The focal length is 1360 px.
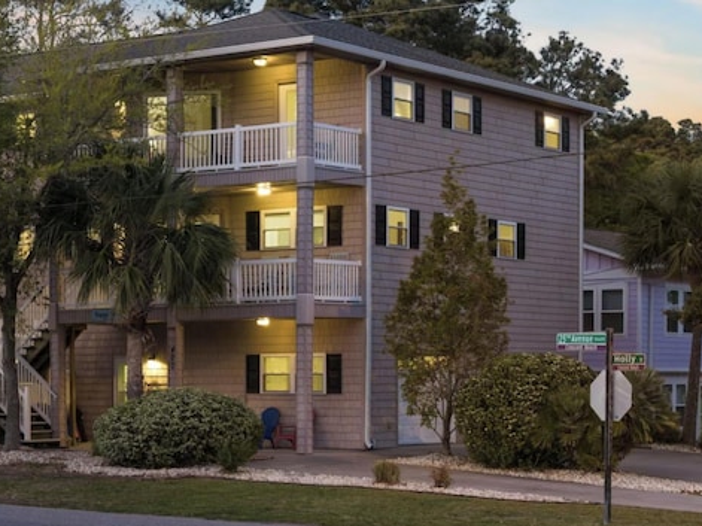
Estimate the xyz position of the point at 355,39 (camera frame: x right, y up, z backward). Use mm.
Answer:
(108, 5421, -33118)

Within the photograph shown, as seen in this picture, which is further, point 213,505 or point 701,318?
point 701,318

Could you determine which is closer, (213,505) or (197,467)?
(213,505)

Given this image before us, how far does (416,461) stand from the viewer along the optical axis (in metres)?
28.4

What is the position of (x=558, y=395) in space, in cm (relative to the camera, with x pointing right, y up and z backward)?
(391, -250, -2592)

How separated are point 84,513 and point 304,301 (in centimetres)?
1085

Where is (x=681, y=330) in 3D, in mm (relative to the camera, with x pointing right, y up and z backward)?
(10199, -2069, -42482)

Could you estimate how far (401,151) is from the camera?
109 ft

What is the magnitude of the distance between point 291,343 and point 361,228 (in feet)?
10.8

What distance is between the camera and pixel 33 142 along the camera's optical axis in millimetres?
27895

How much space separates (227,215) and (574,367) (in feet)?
35.8

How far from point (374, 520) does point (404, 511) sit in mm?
1056

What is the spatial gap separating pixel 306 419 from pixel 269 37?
8744 mm

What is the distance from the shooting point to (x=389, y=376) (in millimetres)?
32741

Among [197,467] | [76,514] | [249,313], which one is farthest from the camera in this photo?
[249,313]

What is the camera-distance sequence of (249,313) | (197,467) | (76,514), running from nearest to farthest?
(76,514) → (197,467) → (249,313)

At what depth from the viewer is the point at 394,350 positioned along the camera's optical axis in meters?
28.3

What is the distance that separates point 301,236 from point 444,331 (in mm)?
4513

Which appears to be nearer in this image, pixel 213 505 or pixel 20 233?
pixel 213 505

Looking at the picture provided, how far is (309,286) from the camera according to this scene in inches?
1198

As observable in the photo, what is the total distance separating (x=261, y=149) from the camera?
31.3 m

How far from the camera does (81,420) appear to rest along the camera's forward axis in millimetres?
35491

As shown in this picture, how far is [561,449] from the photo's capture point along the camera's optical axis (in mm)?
26206
